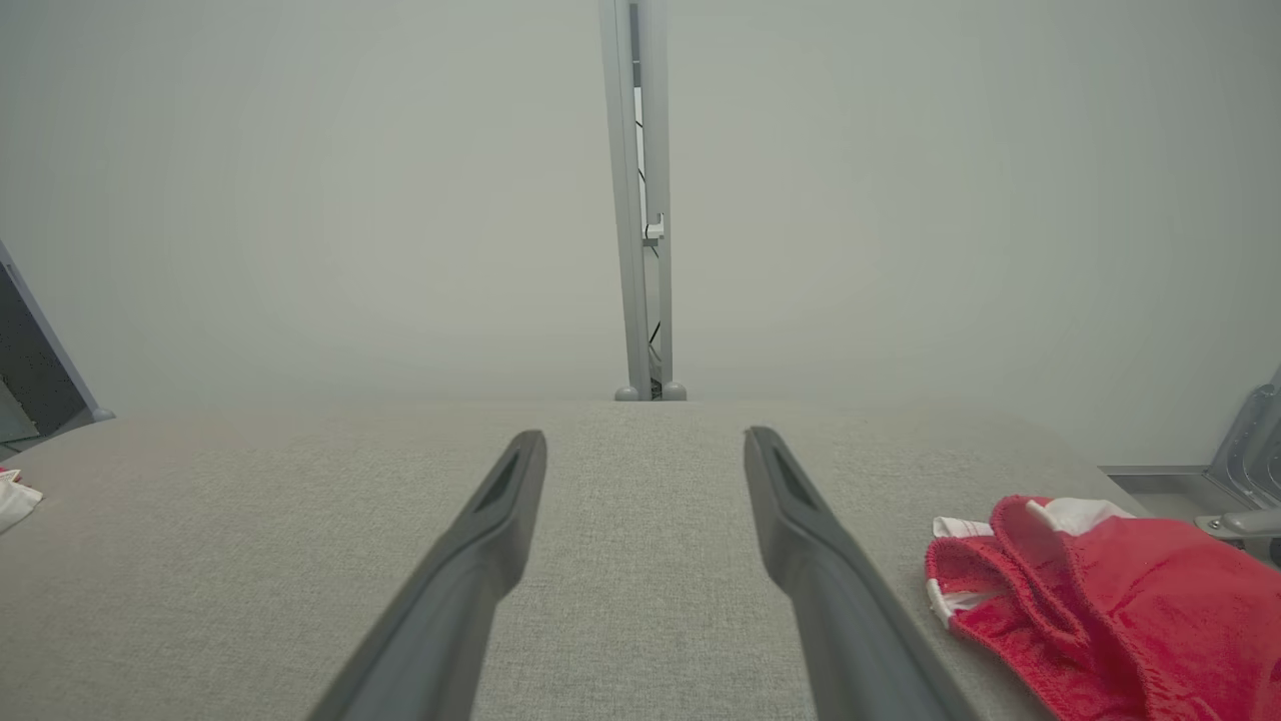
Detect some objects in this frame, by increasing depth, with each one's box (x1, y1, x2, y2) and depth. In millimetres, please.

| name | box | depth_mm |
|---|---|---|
| red cloth | [926, 497, 1281, 721] | 204 |
| gray metal post | [638, 0, 687, 401] | 640 |
| gray metal post | [599, 0, 651, 401] | 669 |

